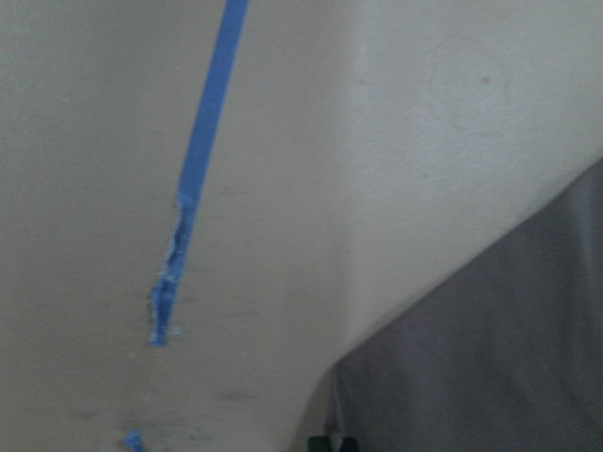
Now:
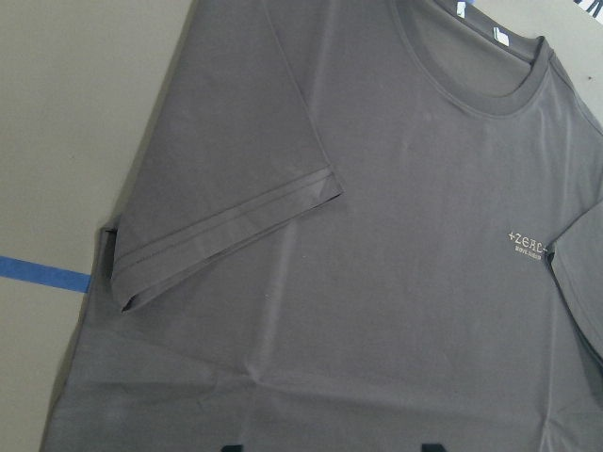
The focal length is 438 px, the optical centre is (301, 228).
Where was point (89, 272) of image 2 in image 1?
out of view
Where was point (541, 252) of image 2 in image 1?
out of view
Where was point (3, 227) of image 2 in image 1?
out of view
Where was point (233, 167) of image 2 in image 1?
out of view
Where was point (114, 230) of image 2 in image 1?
out of view
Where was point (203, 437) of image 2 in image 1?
out of view
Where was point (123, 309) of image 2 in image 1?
out of view
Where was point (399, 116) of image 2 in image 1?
out of view
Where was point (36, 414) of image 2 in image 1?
out of view
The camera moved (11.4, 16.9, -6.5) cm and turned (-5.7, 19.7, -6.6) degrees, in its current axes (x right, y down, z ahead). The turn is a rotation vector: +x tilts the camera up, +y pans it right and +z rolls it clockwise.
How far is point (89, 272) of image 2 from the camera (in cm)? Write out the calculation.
Same point in image 1: out of view, so can't triangulate
Depth ≈ 24.1 cm
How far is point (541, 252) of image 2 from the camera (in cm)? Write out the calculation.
Same point in image 1: out of view, so can't triangulate
Depth ≈ 41.2 cm
